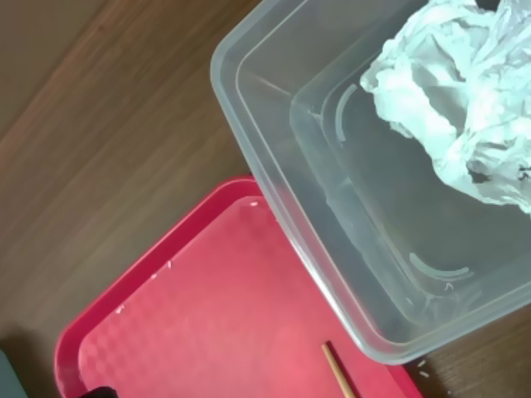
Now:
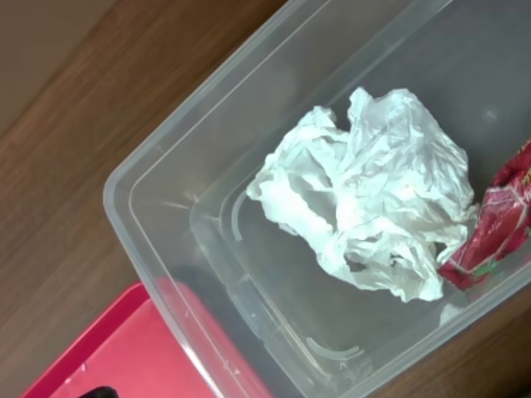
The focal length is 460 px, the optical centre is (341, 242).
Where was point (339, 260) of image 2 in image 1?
[460, 168]
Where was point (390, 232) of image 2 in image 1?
[528, 137]
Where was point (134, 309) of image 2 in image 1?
[224, 209]
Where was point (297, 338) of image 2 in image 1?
[397, 252]
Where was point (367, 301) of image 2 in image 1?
[488, 217]
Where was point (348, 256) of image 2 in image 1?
[470, 164]
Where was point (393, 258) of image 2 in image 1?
[523, 171]
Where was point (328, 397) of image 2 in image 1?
[431, 319]
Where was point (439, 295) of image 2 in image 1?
out of view
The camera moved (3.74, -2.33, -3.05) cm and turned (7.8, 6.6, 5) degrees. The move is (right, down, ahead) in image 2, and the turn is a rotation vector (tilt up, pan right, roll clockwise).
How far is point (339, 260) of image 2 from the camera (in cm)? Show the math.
In image 1: (460, 168)
Lens distortion: small
Corrected for the turn = (460, 168) rotated by (-7.8, -6.6, -5) degrees = (400, 225)
Shift in x = 400 - 339 = 61 px
Pixels from centre = 400 - 341 = 59 px
Depth = (focal length * move right - pixels from centre * move ahead) / shift = (460 * 3.74 - 59 * (-3.05)) / 61 = (1720.4 - (-179.95)) / 61 = 1900.35 / 61 = 31.2 cm
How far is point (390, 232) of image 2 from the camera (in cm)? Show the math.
In image 1: (528, 137)
Lens distortion: small
Corrected for the turn = (528, 137) rotated by (-7.8, -6.6, -5) degrees = (459, 191)
Shift in x = 459 - 390 = 69 px
Pixels from centre = 459 - 341 = 118 px
Depth = (focal length * move right - pixels from centre * move ahead) / shift = (460 * 3.74 - 118 * (-3.05)) / 69 = (1720.4 - (-359.9)) / 69 = 2080.3 / 69 = 30.1 cm
